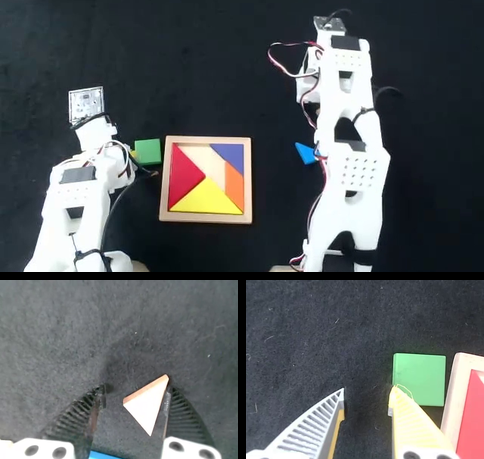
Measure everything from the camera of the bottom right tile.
If I drew a straight line from the point at (333, 284) to the green square at (419, 378), how long would it be? Reply in plain English.
The Euclidean distance from the point at (333, 284) to the green square at (419, 378) measures 9 centimetres.
What is the depth value of the green square at (419, 378)? Reply in plain English.
The picture puts the green square at (419, 378) at a depth of 13 centimetres.
Report the depth value at the point at (282, 369). Reply in plain English.
Along the camera's viewing axis, the point at (282, 369) is 13 centimetres out.
How much distance lies between the point at (424, 324) and the point at (282, 369), point to point? Reply in plain English.
The distance separating the point at (424, 324) and the point at (282, 369) is roughly 11 centimetres.
Tell me the distance between the camera and the point at (465, 431). Reply in plain English.
The estimated depth of the point at (465, 431) from the camera is 14 centimetres.
